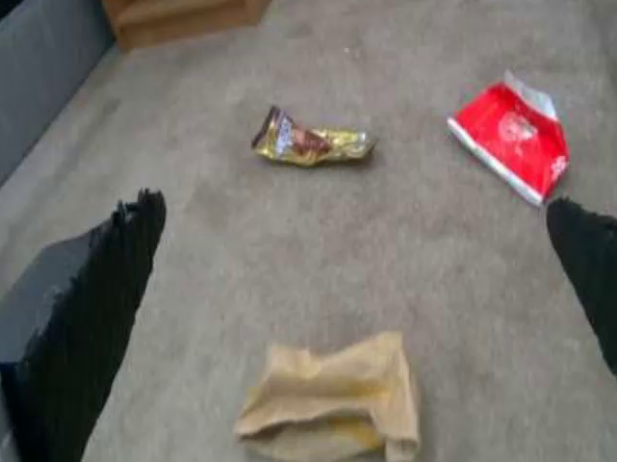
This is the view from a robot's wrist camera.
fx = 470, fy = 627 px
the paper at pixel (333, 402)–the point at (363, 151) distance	0.331 m
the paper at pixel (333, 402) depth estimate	0.418 m
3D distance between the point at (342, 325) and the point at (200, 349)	0.173 m
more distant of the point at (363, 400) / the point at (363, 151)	The point at (363, 151)
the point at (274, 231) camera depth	0.658 m
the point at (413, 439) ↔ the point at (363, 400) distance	0.053 m
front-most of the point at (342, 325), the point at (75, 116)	The point at (342, 325)
